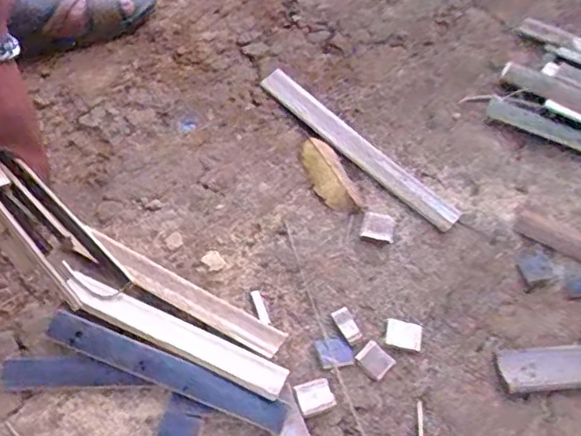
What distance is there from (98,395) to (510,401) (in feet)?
1.109

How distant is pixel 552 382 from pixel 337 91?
0.377 m

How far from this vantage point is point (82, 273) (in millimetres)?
512

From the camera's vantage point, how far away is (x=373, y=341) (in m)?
0.505

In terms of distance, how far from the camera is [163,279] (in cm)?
51.2

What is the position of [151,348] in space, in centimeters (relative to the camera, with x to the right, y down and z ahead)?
(-11.5, 10.8, 47.5)

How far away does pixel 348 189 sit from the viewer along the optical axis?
0.596m

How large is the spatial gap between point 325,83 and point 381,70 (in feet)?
0.236

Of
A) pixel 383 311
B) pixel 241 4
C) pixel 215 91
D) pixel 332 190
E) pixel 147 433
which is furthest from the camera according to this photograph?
pixel 241 4

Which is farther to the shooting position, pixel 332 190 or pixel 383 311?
pixel 332 190

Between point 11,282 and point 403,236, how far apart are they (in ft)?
1.220

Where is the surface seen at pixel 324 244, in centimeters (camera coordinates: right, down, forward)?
(3.2, 2.5, 55.7)

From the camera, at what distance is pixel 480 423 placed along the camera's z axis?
47.2 centimetres

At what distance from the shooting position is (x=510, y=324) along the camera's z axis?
52.5 centimetres

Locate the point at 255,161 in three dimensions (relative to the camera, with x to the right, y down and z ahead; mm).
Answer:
(-37, -59, 607)

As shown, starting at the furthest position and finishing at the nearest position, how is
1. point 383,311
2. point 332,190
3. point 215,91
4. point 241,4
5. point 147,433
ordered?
point 241,4, point 215,91, point 332,190, point 383,311, point 147,433

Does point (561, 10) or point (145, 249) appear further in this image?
point (561, 10)

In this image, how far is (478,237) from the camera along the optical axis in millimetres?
573

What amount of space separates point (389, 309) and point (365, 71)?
1.002ft

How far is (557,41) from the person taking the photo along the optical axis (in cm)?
72.2

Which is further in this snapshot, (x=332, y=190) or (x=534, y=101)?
(x=534, y=101)

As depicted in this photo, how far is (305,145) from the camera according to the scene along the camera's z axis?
2.043 ft

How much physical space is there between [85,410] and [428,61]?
0.546 meters
